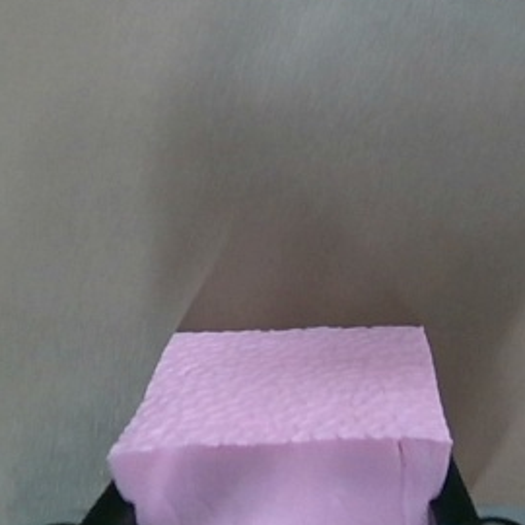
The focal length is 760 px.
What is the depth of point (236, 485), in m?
0.125
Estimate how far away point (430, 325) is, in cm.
18.3
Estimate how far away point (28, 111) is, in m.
0.175
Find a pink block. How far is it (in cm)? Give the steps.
Position in the image: (280, 461)
Edge pixels: (121, 490), (438, 490)
Size in pixels = 438 - 121 = 317 px
Actual size ~ 5.4 cm
Depth = focal length * actual size / size in pixels = 760 * 5.4 / 317 = 12.9 cm
